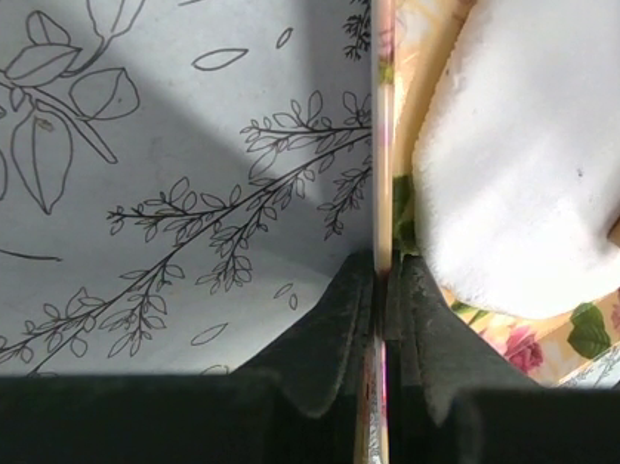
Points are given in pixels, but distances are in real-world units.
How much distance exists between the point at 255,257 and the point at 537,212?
0.070 meters

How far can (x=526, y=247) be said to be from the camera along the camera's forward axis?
0.158m

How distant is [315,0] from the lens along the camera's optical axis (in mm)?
104

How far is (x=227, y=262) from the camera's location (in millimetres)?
130

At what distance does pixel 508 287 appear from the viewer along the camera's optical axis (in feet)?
0.539

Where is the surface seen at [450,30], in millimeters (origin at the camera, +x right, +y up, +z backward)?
(26, 38, -115)

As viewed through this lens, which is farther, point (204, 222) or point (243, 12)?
point (204, 222)

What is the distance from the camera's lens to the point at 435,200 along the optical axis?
0.133 m

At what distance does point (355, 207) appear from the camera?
13.8cm

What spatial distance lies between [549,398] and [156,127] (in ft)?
0.279

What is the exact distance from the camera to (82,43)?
0.091 metres

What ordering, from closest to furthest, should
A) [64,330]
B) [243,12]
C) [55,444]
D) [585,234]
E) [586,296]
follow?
1. [55,444]
2. [243,12]
3. [64,330]
4. [585,234]
5. [586,296]

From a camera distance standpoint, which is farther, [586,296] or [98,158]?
[586,296]

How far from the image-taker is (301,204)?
130 mm

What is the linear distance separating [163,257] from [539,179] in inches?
3.39

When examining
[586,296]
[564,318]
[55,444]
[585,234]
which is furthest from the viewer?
[564,318]

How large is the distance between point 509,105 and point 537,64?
10 mm

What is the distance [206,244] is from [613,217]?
0.387 feet

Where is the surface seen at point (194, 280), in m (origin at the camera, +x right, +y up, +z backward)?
(-0.022, -0.009, -0.129)

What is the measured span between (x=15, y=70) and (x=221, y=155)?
0.115 ft

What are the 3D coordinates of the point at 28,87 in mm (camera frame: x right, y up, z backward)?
(-38, 20, -92)

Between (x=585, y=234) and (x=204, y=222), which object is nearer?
(x=204, y=222)

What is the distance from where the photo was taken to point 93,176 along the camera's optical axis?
0.105m
